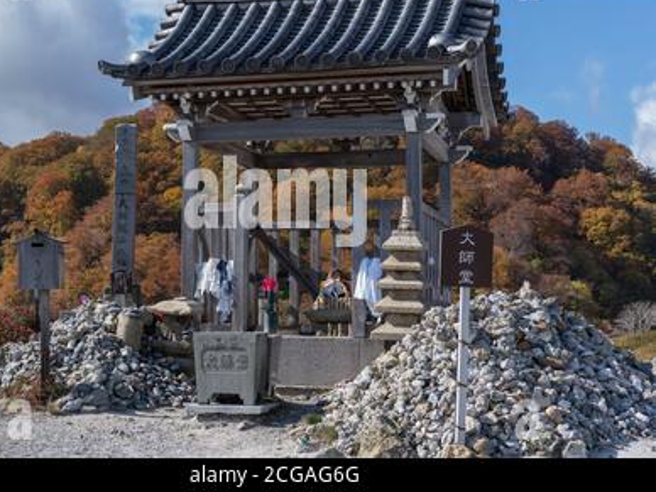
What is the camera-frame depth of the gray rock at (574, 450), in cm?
727.3
